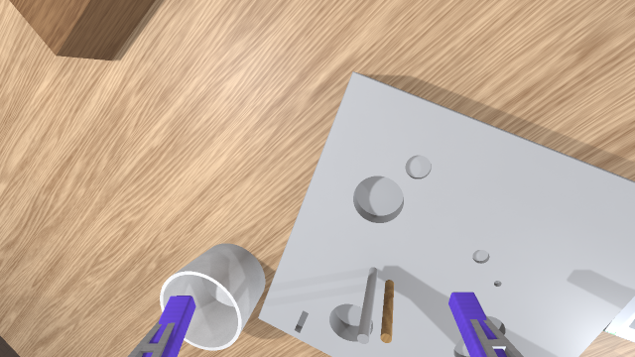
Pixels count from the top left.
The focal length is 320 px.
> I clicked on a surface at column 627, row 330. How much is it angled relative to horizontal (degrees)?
about 0 degrees
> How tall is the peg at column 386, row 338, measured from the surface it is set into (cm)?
about 5.3 centimetres
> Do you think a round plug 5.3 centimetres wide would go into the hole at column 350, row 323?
no
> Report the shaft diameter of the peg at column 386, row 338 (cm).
about 0.6 centimetres
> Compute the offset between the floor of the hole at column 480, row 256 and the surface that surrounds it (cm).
about 0.3 centimetres
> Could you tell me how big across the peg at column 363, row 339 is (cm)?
about 0.6 centimetres
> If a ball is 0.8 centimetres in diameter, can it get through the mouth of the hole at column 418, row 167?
yes
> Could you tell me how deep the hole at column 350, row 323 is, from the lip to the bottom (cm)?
about 1.7 centimetres
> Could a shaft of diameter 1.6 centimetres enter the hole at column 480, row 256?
no
